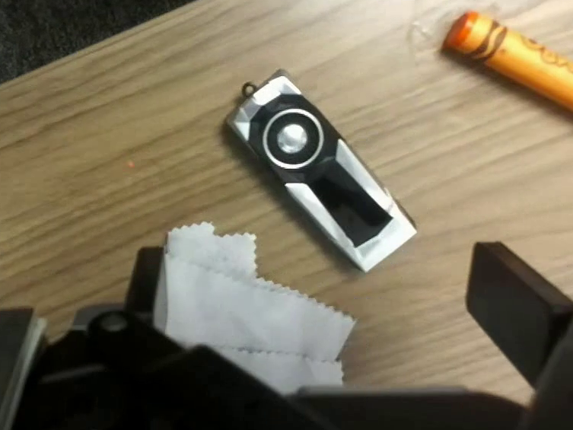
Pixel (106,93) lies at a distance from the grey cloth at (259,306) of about 11.0 cm.
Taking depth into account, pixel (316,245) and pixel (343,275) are 1.7 cm apart.
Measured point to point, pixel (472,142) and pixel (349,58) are 6.0 cm apart.
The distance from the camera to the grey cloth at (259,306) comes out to 23.7 cm.
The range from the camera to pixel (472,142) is 23.3 cm.
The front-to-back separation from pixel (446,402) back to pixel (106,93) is 13.1 cm.
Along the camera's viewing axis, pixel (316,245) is 24.0 cm out.
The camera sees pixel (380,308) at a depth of 24.5 cm.
